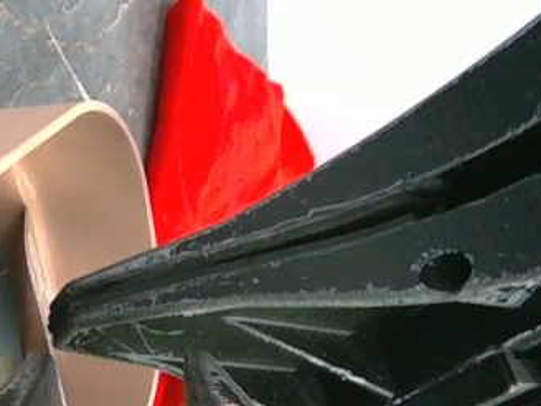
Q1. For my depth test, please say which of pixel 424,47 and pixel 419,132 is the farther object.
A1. Pixel 424,47 is further.

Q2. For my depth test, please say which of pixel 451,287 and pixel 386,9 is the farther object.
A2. Pixel 386,9 is further.

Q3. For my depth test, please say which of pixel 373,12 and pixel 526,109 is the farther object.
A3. Pixel 373,12 is further.

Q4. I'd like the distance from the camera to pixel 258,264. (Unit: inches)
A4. Depth: 5.8 inches.

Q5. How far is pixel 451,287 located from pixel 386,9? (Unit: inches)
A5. It comes to 21.4 inches.

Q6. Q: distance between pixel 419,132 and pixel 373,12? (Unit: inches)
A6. About 20.6 inches.

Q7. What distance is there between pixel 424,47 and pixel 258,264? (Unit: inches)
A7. Estimated: 21.2 inches.

